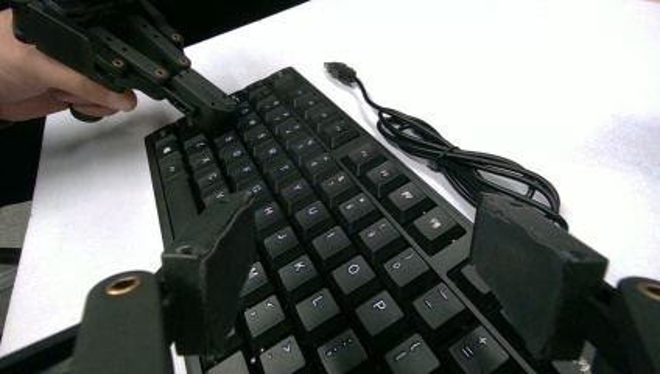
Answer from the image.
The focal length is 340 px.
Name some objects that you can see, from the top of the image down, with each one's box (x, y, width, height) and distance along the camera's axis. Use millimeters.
1. coiled black USB cable: [325, 62, 243, 169], 177 mm
2. black keyboard: [145, 69, 394, 305], 138 mm

